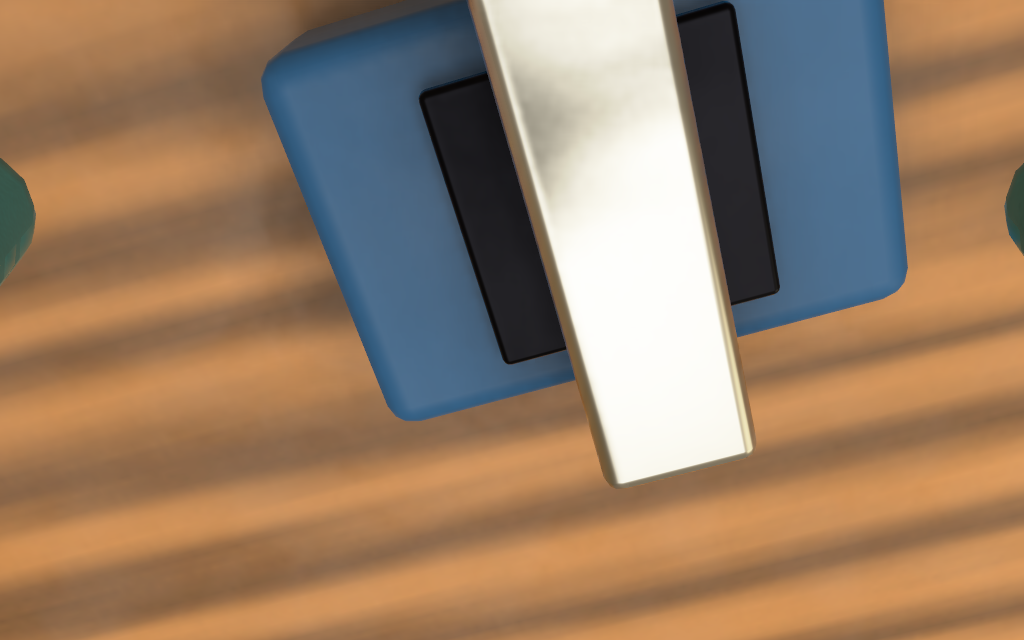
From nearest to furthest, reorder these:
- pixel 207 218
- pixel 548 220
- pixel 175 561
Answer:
1. pixel 548 220
2. pixel 207 218
3. pixel 175 561

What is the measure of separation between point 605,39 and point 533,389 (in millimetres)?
101

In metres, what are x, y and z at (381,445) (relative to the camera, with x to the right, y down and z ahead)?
(-0.043, 0.042, 0.295)

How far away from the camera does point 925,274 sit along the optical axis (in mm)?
276

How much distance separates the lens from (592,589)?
0.325 metres

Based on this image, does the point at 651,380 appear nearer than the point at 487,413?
Yes

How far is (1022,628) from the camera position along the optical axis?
1.124 feet

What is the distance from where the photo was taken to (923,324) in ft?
0.929

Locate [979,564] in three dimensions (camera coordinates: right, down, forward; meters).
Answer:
(0.173, 0.090, 0.328)

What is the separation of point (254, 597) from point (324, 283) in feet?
0.420

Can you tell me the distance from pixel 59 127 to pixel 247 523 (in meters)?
0.142

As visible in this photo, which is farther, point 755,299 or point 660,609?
point 660,609

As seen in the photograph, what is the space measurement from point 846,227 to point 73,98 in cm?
20.6

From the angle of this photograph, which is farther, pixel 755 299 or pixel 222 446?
pixel 222 446

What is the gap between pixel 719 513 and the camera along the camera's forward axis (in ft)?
1.026

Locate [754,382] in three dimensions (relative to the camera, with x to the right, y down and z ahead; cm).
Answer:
(7.9, 2.0, 29.0)

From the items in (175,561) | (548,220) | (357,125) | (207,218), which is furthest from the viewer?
(175,561)

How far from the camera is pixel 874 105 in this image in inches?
7.94

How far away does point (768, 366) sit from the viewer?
0.288 meters

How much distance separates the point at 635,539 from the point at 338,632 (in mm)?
115

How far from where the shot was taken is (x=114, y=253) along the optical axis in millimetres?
262

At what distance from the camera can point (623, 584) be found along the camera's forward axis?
1.066ft
